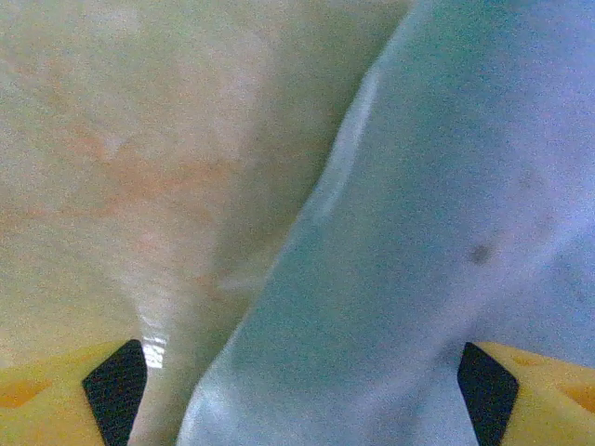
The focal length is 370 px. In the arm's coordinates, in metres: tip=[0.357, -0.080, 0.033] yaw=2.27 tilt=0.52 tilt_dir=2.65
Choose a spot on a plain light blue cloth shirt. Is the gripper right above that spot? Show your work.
Plain light blue cloth shirt: pixel (442, 234)
Spot straight below the gripper: (278, 308)
Offset right in the image ≈ 0.049 m
Offset up in the image ≈ 0.021 m
Image right, in the arm's axes = (cos(yaw), sin(yaw)) = (cos(2.27), sin(2.27)) = (-0.644, 0.765)
Image up, in the arm's axes = (-sin(yaw), cos(yaw)) = (-0.765, -0.644)
Move = offset right × image right + offset up × image up = 0.049 × (-0.644, 0.765) + 0.021 × (-0.765, -0.644) = (-0.048, 0.024) m
New position = tip + move = (0.357, -0.080) + (-0.048, 0.024) = (0.309, -0.056) m
Length of the move = √((-0.048)² + 0.024²) = 0.054 m
Lined up (within 0.02 m)? 0.054 ≥ 0.02, so no
